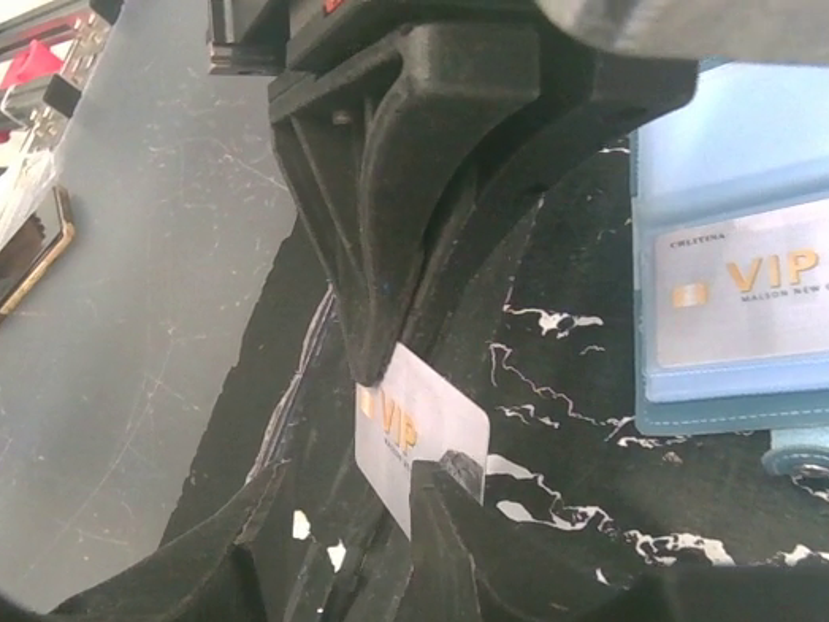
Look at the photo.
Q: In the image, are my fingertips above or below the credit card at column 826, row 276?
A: below
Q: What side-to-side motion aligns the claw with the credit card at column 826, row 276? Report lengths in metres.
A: right 0.152
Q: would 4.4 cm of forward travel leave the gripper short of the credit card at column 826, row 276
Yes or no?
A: yes
